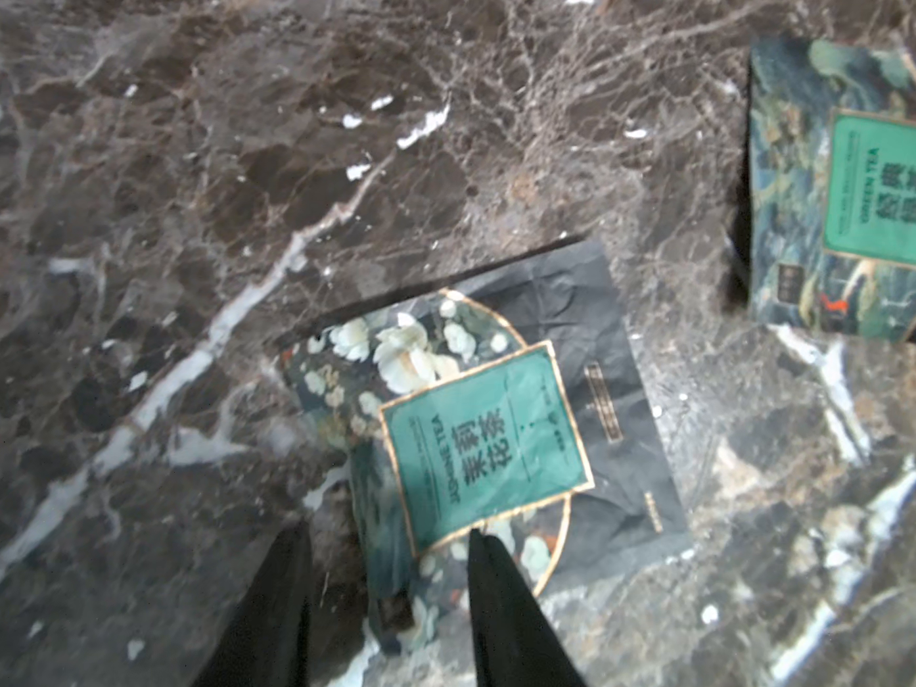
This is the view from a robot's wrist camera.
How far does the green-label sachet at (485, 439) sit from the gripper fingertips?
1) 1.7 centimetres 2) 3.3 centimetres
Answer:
2
